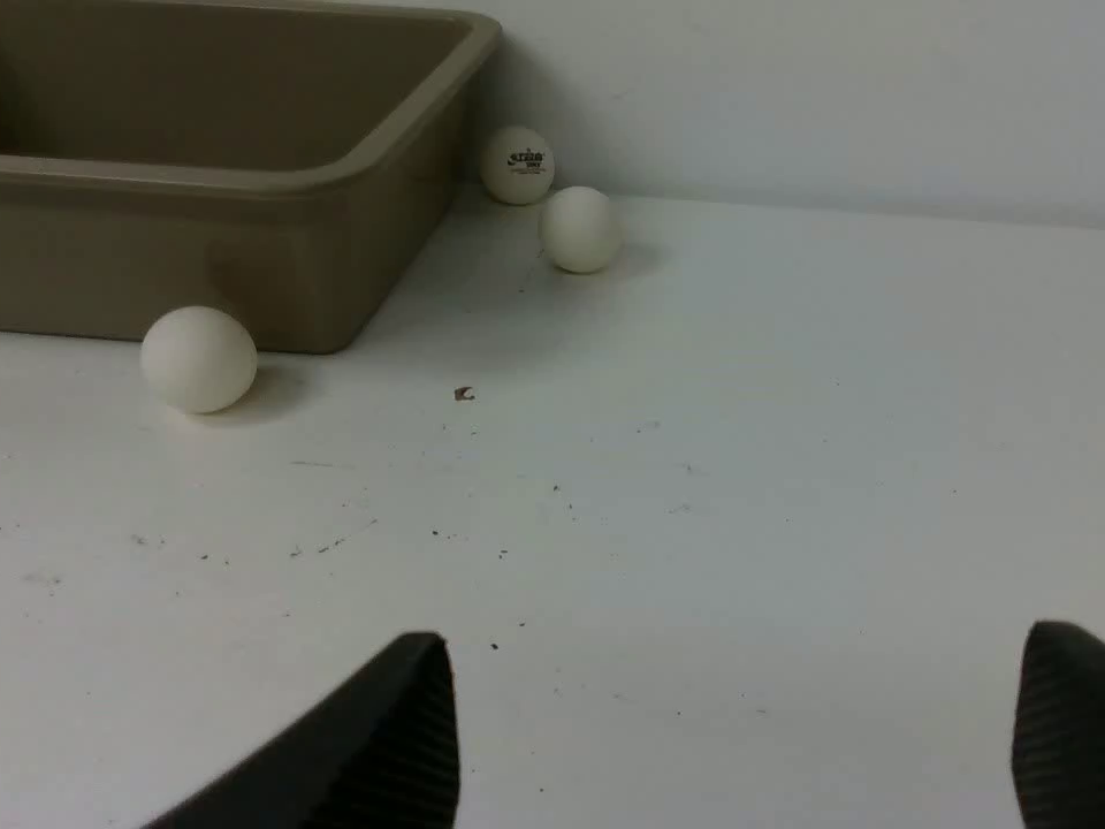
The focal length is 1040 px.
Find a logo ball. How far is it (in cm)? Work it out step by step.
Location: (517, 164)
Edge pixels: (517, 127), (517, 205)
Apparent size = 205 - 127 = 78 px
Actual size ≈ 4.0 cm
Depth = focal length · actual size / apparent size = 1040 · 4.0 / 78 = 53.3 cm
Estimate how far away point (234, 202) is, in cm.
37.9
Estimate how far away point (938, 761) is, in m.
0.289
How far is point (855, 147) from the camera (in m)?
0.574
